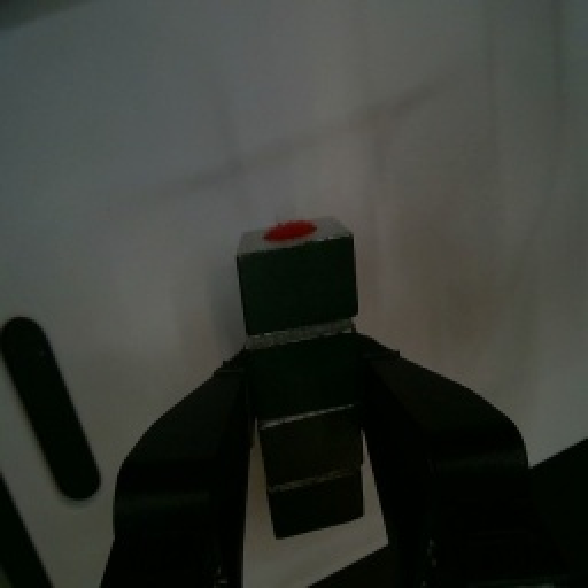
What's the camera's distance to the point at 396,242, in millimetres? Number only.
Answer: 194
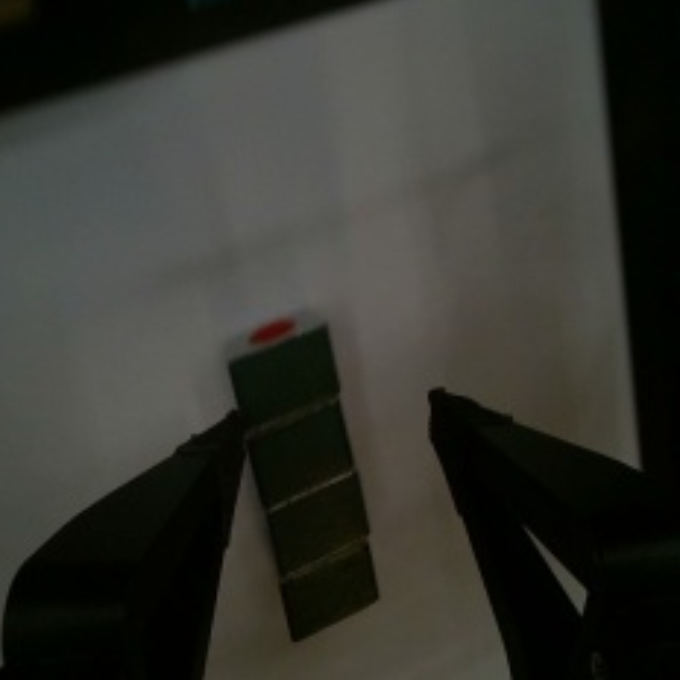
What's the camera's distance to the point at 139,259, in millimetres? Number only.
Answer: 166
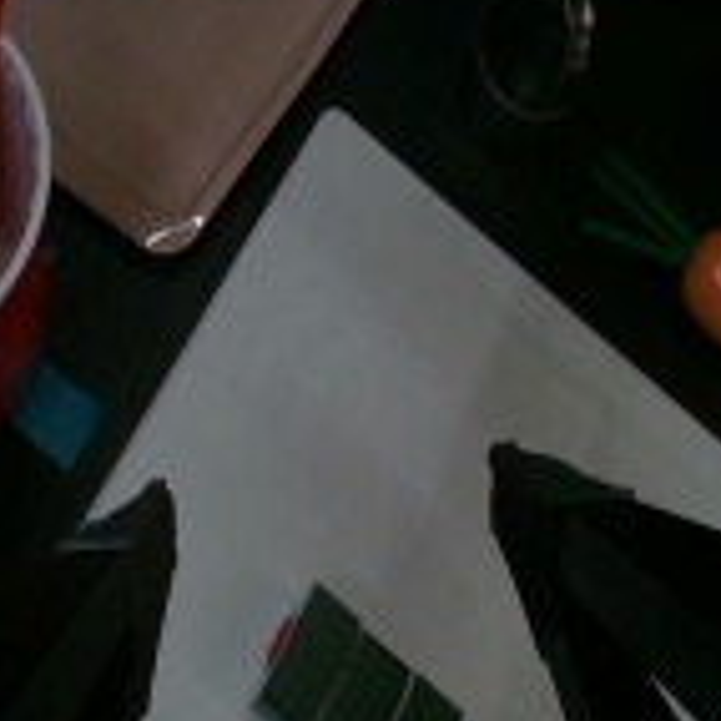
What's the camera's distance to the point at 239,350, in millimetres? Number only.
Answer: 340
